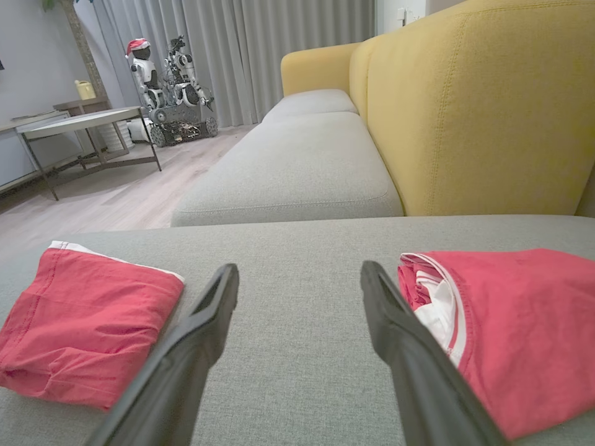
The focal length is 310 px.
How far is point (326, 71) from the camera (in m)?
2.60
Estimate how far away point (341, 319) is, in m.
0.30
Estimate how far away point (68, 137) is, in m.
2.46
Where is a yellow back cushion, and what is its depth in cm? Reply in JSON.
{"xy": [494, 76], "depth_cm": 46.9}
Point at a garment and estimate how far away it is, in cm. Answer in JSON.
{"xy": [89, 313], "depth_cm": 29.4}
